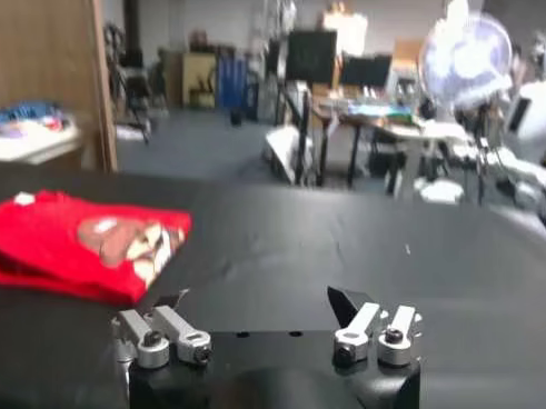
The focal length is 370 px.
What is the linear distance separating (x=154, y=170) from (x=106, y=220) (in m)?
3.15

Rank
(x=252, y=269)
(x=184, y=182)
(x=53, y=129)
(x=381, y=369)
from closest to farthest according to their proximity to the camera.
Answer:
(x=381, y=369) < (x=252, y=269) < (x=184, y=182) < (x=53, y=129)

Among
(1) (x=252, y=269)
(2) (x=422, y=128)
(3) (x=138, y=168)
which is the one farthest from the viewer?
(3) (x=138, y=168)

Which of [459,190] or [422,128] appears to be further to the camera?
[459,190]

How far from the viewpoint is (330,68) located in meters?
2.19

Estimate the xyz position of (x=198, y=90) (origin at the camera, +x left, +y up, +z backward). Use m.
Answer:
(1.508, 2.283, -7.273)

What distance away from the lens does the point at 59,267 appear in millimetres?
395

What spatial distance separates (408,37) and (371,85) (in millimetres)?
3397

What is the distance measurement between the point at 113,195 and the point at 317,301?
1.466 ft

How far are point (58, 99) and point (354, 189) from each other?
250.9 cm

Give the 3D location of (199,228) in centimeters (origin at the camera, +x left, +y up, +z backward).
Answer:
(11.9, -3.8, -57.9)

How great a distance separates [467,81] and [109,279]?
1589 millimetres

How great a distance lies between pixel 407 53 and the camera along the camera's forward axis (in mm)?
6675

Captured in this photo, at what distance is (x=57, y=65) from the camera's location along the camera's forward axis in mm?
1459

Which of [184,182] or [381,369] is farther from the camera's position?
[184,182]

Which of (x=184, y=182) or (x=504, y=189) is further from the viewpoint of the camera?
(x=504, y=189)

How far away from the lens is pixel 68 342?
324 mm

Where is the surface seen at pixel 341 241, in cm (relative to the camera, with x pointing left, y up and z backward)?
(-10.7, -5.9, -58.5)

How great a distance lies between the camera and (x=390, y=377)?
0.14 meters

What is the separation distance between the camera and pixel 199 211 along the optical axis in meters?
0.64

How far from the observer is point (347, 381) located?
0.14m

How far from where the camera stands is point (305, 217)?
66.0 cm

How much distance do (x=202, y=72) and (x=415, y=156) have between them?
245.37 inches
